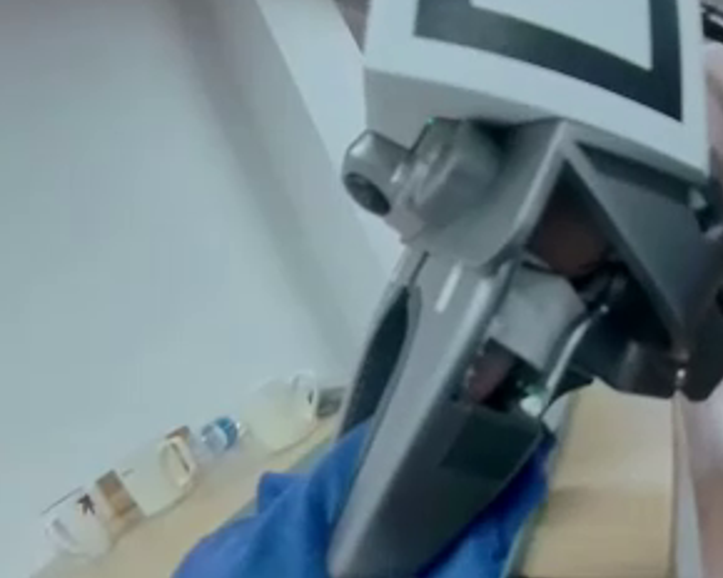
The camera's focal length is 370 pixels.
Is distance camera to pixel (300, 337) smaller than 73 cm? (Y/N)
N

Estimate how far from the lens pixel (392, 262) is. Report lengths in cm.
127.0

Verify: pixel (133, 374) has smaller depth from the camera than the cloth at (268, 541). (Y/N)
N

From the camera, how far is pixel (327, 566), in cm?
9.9

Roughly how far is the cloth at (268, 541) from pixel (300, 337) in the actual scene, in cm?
113.8

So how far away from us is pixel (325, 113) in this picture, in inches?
53.0

